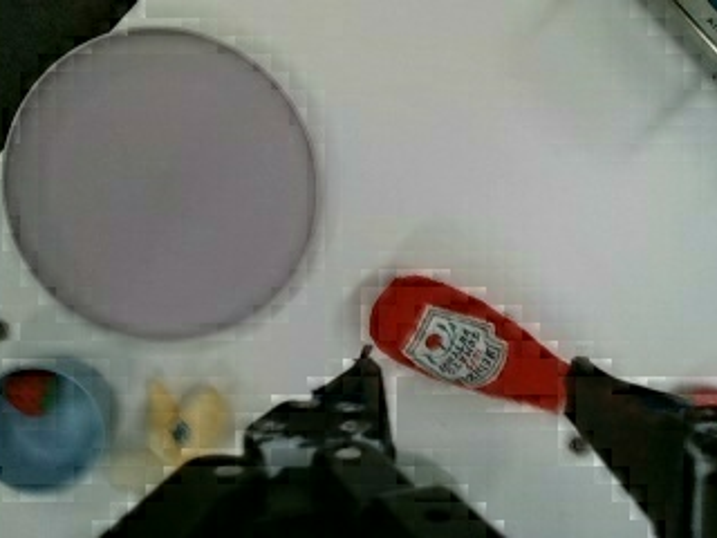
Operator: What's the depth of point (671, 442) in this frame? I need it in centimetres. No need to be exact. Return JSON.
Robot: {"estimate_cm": 13}
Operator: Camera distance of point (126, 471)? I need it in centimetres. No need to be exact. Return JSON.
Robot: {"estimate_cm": 56}
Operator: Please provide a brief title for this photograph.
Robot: Robot gripper above tabletop objects
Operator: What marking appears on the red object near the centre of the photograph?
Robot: It bears a pale label with dark lettering and a small red emblem.
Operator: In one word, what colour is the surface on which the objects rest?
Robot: White
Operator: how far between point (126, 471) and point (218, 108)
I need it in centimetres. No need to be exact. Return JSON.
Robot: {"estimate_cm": 30}
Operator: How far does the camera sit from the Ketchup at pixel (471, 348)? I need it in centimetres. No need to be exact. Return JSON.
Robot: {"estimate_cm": 54}
